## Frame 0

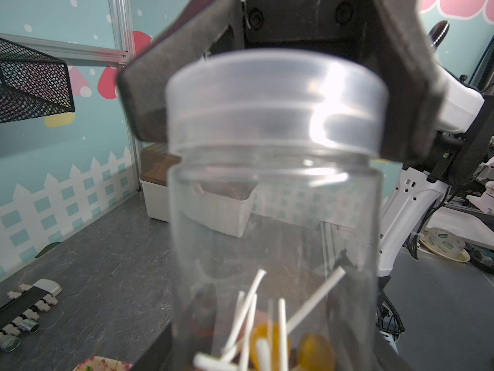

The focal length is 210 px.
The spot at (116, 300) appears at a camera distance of 47.2 cm.
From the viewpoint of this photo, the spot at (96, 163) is 69.9 cm away.
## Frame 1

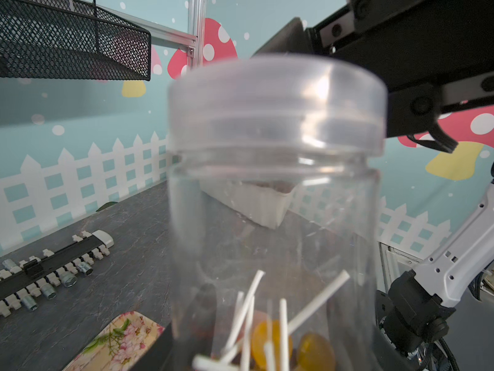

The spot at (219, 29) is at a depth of 68.1 cm.
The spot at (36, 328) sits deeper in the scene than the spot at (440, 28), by 28.9 cm.
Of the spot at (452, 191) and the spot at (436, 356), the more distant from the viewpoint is the spot at (452, 191).
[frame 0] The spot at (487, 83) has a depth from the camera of 43.9 cm.
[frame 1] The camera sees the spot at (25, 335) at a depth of 35.2 cm.
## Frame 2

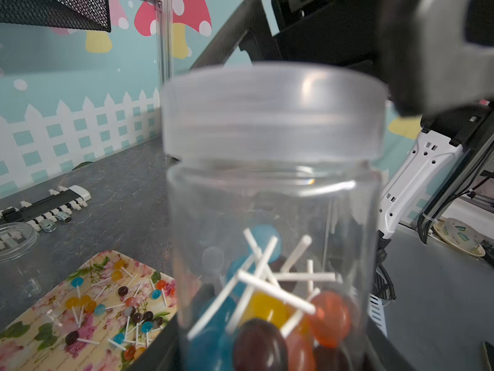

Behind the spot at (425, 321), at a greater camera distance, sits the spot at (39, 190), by 14.7 cm.
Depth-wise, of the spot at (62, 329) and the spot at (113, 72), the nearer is the spot at (62, 329).
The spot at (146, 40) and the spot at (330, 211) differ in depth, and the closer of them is the spot at (330, 211).
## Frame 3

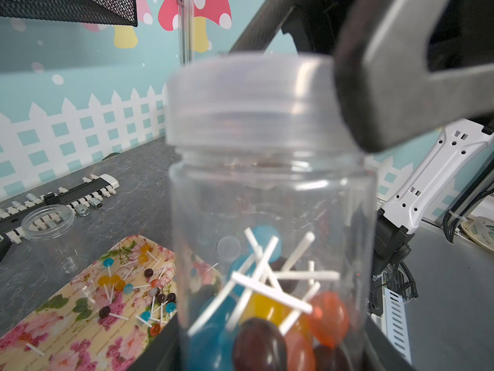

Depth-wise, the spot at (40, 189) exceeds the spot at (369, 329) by 45.9 cm.
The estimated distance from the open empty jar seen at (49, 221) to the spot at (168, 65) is 62.4 cm.
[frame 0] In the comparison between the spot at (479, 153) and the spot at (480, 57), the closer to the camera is the spot at (479, 153).
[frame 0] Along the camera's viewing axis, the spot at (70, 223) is 66.0 cm out.
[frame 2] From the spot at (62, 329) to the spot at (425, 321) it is 66.4 cm.
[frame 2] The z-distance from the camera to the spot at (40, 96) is 54.9 cm.
